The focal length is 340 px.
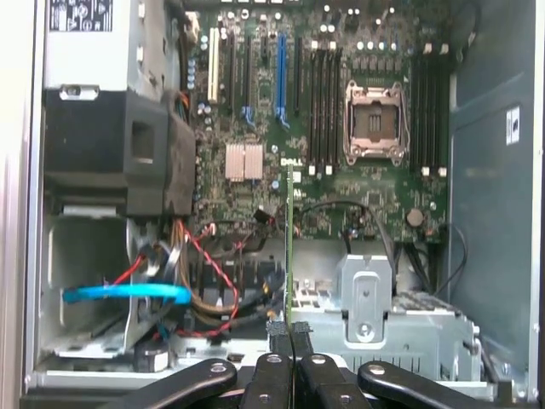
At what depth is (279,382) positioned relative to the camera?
9.4 centimetres

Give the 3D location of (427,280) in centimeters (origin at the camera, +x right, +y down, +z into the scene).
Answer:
(19.3, 9.0, 41.4)

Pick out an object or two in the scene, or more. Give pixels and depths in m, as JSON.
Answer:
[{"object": "CPU socket", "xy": [372, 123], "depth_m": 0.407}]

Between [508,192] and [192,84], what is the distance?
354 millimetres

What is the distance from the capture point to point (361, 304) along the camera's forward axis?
1.073 ft

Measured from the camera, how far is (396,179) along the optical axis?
409 mm

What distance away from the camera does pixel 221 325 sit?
0.32m

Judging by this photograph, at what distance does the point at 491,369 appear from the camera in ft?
0.93

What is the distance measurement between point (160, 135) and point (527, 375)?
1.196ft

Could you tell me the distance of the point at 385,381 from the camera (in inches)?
3.74

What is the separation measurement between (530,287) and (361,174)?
7.95 inches

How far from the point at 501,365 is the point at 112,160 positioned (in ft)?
1.25

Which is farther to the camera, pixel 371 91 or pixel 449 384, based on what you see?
pixel 371 91

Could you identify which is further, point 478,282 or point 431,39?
point 431,39

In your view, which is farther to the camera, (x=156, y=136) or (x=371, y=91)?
(x=371, y=91)

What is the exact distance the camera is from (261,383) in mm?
93

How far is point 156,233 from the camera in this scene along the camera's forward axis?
32.8 cm

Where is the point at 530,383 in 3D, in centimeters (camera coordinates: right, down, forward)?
(20.8, 14.1, 26.7)
